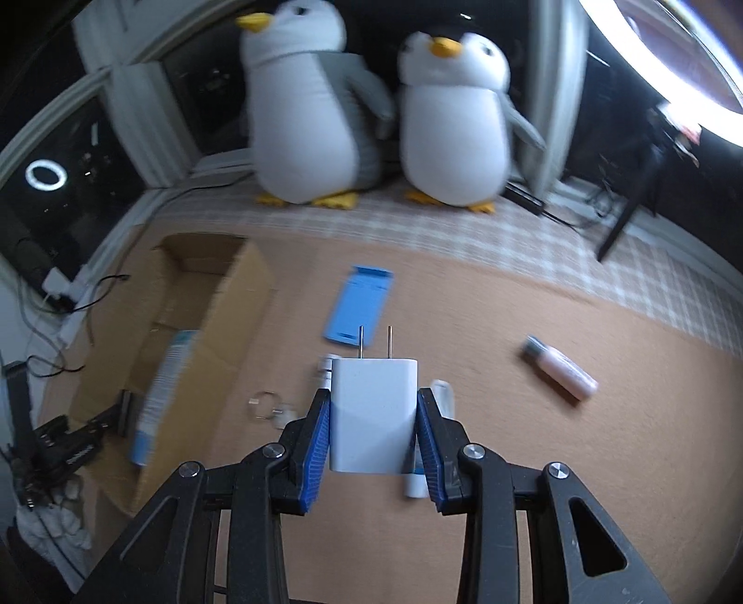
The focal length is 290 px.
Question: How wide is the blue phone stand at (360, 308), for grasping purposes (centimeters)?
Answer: I'd estimate 4.1 cm.

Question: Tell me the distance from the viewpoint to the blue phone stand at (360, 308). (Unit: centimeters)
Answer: About 24.4 cm from the camera.

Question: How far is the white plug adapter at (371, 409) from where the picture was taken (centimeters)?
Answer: The white plug adapter at (371, 409) sits about 10.0 cm away.

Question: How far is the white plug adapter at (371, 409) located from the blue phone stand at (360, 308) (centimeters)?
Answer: I get 15.0 cm.

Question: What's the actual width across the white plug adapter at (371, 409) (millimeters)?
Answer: 31 mm

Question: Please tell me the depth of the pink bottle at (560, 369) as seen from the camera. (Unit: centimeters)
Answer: 18.0 cm or so.

